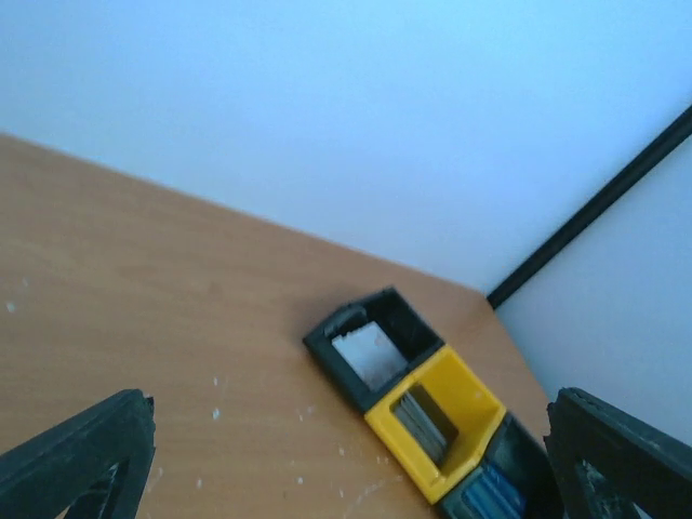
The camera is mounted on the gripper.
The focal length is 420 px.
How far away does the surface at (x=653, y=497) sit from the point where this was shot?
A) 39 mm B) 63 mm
B
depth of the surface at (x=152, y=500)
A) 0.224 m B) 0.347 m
B
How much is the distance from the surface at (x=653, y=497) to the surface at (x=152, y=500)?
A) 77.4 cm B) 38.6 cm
B
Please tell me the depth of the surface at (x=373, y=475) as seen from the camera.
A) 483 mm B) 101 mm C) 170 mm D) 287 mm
A
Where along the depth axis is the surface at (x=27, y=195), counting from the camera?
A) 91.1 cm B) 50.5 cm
B
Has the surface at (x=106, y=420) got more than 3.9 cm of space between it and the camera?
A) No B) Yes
B
